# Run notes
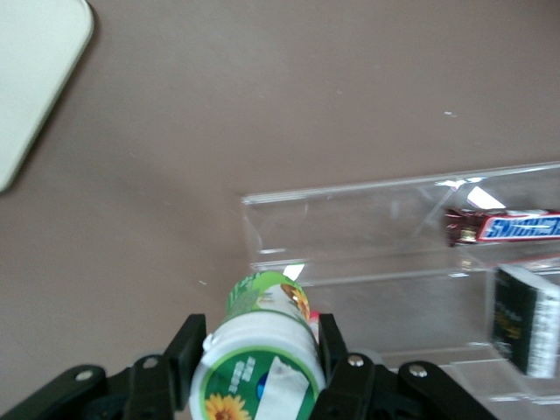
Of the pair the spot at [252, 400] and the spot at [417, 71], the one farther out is the spot at [417, 71].
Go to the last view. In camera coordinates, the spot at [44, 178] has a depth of sixteen inches.
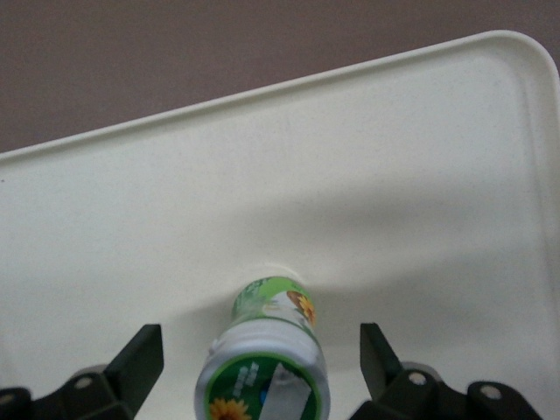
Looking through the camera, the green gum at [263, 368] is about five inches away.
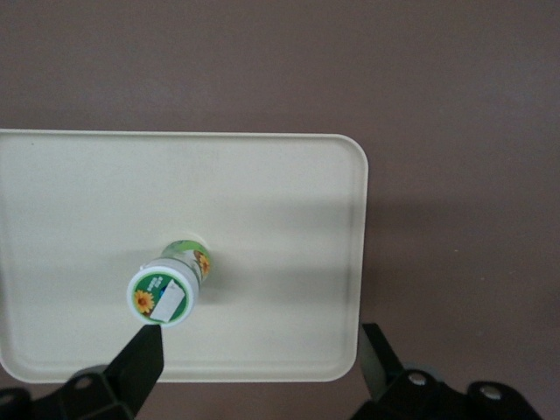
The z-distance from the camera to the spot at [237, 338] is fifteen inches.
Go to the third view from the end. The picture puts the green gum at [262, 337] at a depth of five inches.
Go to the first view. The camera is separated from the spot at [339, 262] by sixteen inches.
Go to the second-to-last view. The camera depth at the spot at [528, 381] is eight inches.
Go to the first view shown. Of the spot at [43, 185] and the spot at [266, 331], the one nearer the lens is the spot at [266, 331].
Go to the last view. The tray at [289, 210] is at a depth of fourteen inches.
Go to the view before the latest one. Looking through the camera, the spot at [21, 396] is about four inches away.
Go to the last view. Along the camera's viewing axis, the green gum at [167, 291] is eleven inches out.
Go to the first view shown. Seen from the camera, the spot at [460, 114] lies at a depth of fifteen inches.
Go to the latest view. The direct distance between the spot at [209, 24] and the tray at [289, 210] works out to eight inches.
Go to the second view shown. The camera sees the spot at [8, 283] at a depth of eight inches.
